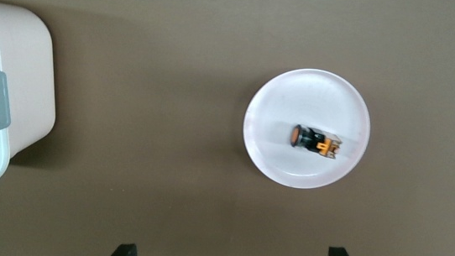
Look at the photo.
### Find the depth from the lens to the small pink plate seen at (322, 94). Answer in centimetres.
approx. 47.8 centimetres

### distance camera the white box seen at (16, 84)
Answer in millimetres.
approx. 384 millimetres

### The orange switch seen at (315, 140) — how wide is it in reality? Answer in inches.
approx. 1.2 inches

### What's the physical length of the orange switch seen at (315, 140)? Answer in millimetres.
approx. 72 millimetres

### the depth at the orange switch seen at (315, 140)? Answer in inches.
approx. 18.3 inches

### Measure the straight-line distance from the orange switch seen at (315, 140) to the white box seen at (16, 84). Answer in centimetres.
approx. 38.5 centimetres

